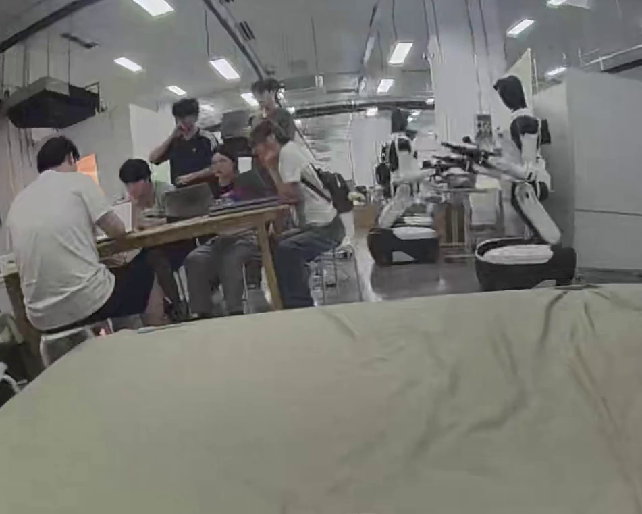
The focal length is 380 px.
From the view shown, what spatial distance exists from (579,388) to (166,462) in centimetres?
62.9

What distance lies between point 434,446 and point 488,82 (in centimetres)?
622.0

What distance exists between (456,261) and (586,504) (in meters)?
3.540

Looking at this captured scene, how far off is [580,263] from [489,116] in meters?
3.295

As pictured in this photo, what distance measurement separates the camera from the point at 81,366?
87.4 centimetres

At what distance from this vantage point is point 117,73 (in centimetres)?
654.1

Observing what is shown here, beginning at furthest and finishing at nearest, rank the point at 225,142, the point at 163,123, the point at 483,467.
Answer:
the point at 163,123
the point at 225,142
the point at 483,467

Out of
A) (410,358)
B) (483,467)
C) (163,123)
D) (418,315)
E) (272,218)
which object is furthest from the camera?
(163,123)

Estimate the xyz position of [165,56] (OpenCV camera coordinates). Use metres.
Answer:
(-2.980, -4.027, 6.624)

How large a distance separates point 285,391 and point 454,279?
276.2 centimetres

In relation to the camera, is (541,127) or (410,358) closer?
(410,358)

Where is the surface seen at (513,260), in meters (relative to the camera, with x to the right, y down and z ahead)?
(1.263, -0.027, 2.352)

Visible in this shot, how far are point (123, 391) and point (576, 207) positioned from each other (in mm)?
3287

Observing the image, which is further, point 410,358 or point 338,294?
point 338,294

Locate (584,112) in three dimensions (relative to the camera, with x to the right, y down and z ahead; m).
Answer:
(2.046, -1.316, 2.557)

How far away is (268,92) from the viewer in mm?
2916

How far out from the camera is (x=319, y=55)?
7777 mm

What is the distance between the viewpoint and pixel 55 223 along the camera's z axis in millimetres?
1318

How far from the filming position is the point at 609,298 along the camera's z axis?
2.882 feet

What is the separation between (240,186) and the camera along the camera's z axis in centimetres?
205.7

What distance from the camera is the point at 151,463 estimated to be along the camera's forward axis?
44.5cm

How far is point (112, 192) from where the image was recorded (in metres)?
6.450

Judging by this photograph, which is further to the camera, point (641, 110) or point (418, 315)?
point (641, 110)
